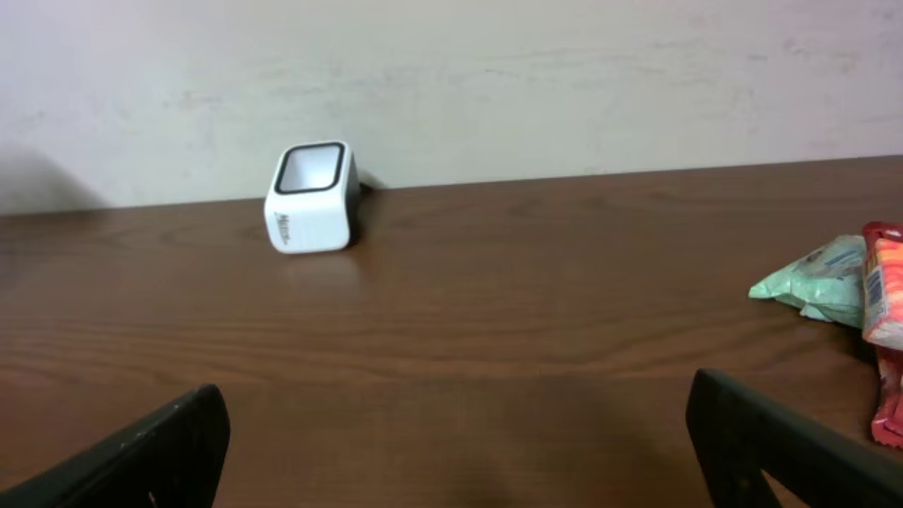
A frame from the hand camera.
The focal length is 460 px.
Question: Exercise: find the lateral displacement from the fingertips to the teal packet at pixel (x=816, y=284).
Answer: Right: 268 millimetres

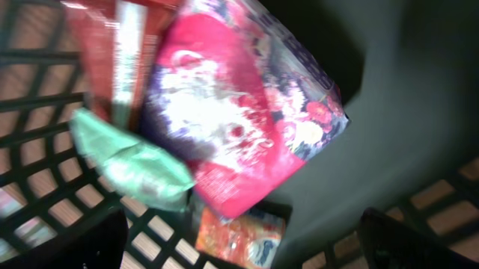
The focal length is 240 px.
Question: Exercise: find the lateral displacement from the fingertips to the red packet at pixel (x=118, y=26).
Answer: Left: 64 millimetres

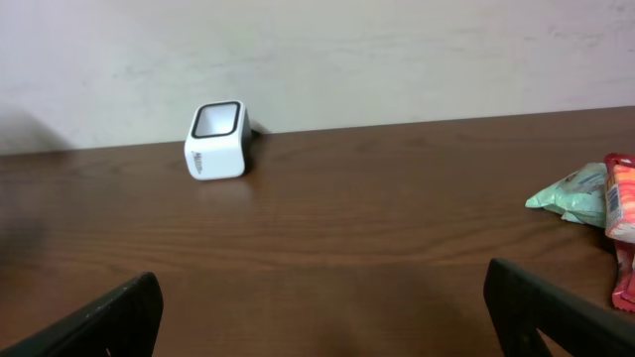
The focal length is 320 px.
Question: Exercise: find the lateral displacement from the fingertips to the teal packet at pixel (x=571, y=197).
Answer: Right: 266 millimetres

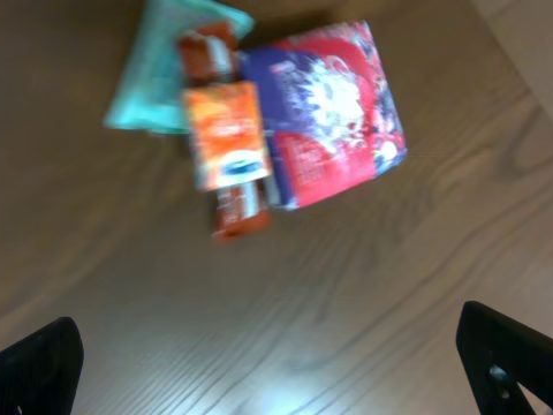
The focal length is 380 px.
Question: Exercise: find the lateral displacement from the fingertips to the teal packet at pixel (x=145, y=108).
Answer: Left: 94 millimetres

